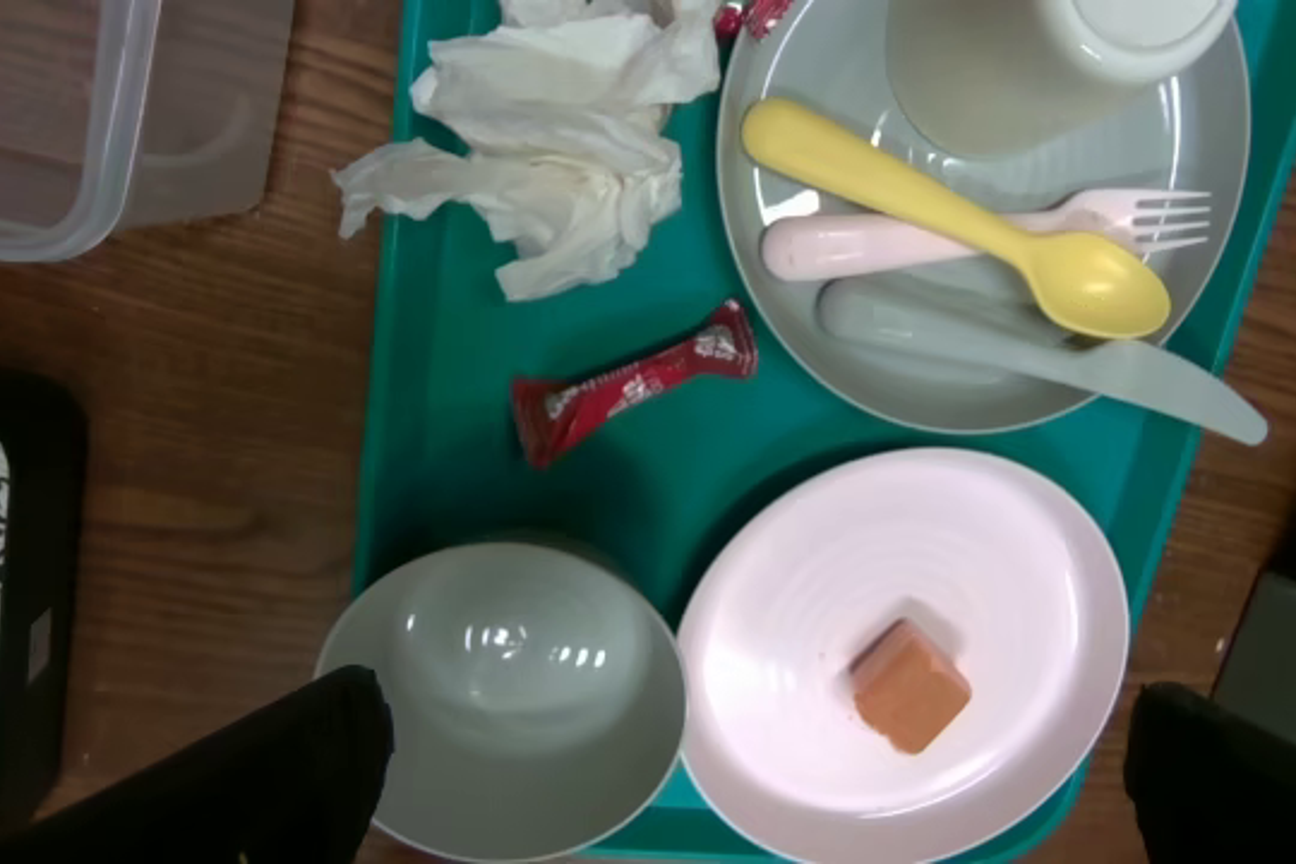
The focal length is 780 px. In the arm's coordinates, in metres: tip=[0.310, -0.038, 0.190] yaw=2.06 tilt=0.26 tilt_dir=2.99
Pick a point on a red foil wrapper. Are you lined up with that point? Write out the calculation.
Red foil wrapper: at (558, 409)
Where the gripper would land: (672, 397)
Offset right in the picture ≈ -0.038 m
Offset up in the picture ≈ 0.002 m
Picture right, in the arm's axes = (cos(yaw), sin(yaw)) = (cos(2.06), sin(2.06)) = (-0.470, 0.883)
Picture up, in the arm's axes = (-sin(yaw), cos(yaw)) = (-0.883, -0.470)
Move = offset right * picture right + offset up * picture up = -0.038 * (-0.470, 0.883) + 0.002 * (-0.883, -0.470) = (0.016, -0.034) m
Goal = tip + move = (0.310, -0.038) + (0.016, -0.034) = (0.326, -0.072) m
Distance to move = sqrt(0.016^2 + (-0.034)^2) = 0.038 m
Lined up (within 0.02 m)? 0.038 >= 0.02, so no
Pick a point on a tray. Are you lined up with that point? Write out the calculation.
Tray: at (680, 469)
Where the gripper would land: (672, 397)
Offset right in the picture ≈ 0.002 m
Offset up in the picture ≈ -0.027 m
Picture right, in the arm's axes = (cos(yaw), sin(yaw)) = (cos(2.06), sin(2.06)) = (-0.470, 0.883)
Picture up, in the arm's axes = (-sin(yaw), cos(yaw)) = (-0.883, -0.470)
Move = offset right * picture right + offset up * picture up = 0.002 * (-0.470, 0.883) + (-0.027) * (-0.883, -0.470) = (0.023, 0.014) m
Goal = tip + move = (0.310, -0.038) + (0.023, 0.014) = (0.333, -0.024) m
Distance to move = sqrt(0.023^2 + 0.014^2) = 0.027 m
Lined up (within 0.02 m)? 0.027 >= 0.02, so no
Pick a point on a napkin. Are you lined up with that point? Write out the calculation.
Napkin: at (553, 92)
Where the gripper would land: (672, 397)
Offset right in the picture ≈ -0.033 m
Offset up in the picture ≈ 0.093 m
Picture right, in the arm's axes = (cos(yaw), sin(yaw)) = (cos(2.06), sin(2.06)) = (-0.470, 0.883)
Picture up, in the arm's axes = (-sin(yaw), cos(yaw)) = (-0.883, -0.470)
Move = offset right * picture right + offset up * picture up = -0.033 * (-0.470, 0.883) + 0.093 * (-0.883, -0.470) = (-0.067, -0.073) m
Goal = tip + move = (0.310, -0.038) + (-0.067, -0.073) = (0.243, -0.111) m
Distance to move = sqrt((-0.067)^2 + (-0.073)^2) = 0.099 m
Lined up (within 0.02 m)? 0.099 >= 0.02, so no
